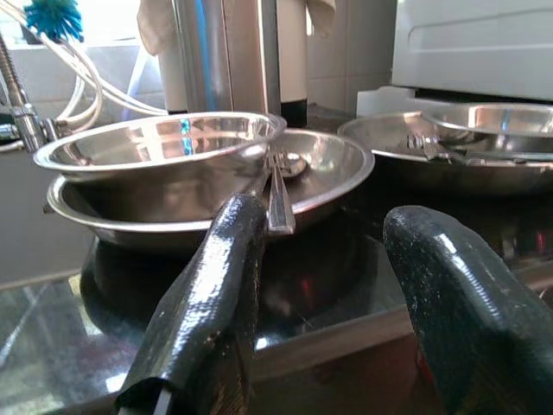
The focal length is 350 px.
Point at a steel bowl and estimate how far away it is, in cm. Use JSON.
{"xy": [168, 169], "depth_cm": 17.3}
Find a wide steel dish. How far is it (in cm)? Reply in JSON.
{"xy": [383, 134], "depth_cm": 34.3}
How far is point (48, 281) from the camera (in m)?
0.168
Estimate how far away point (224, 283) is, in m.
0.062
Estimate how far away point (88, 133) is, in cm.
23.5
